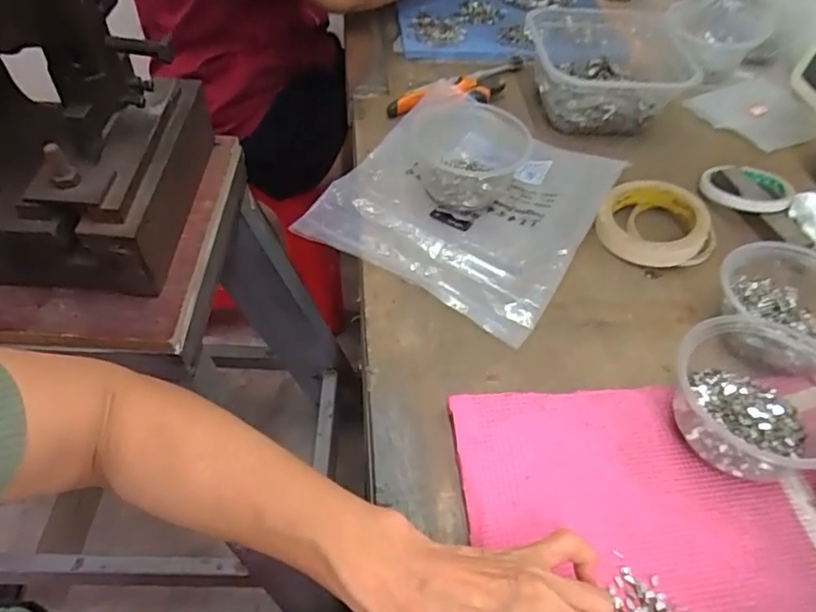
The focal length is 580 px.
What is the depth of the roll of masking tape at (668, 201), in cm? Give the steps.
Edge pixels: (595, 224), (712, 224)
True size: about 11.2 cm
Size in the image = 712 - 595 = 117 px
Distance = focal length * true size / size in the image = 580 * 11.2 / 117 = 55.5 cm
